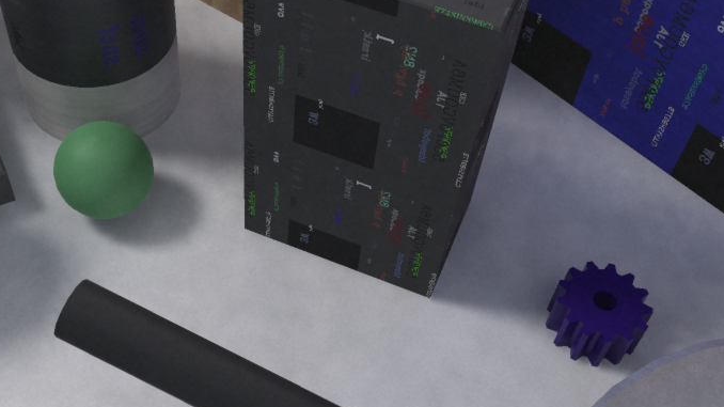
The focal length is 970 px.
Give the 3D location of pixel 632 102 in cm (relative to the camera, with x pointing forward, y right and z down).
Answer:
(46.9, 12.8, -4.8)

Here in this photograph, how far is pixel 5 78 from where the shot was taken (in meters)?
0.478

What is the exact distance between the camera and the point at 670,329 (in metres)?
0.422

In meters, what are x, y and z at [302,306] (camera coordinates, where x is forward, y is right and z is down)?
(0.412, -0.025, 0.044)

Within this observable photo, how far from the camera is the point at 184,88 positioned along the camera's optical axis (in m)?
0.485

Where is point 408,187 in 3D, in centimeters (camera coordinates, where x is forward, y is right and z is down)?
(37.1, 1.8, -0.6)

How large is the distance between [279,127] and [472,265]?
4.54 inches

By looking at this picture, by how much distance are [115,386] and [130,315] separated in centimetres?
7.4

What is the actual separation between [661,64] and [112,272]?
0.855 feet

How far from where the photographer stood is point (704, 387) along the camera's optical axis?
14.59 inches

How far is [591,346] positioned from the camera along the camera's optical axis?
0.403 meters

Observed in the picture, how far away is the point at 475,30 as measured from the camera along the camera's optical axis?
0.305 metres

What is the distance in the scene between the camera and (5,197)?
42.6cm

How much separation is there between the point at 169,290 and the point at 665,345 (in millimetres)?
212

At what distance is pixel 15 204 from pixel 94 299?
13.4 centimetres

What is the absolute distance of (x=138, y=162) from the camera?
409 mm

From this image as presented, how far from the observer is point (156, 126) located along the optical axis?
0.465m
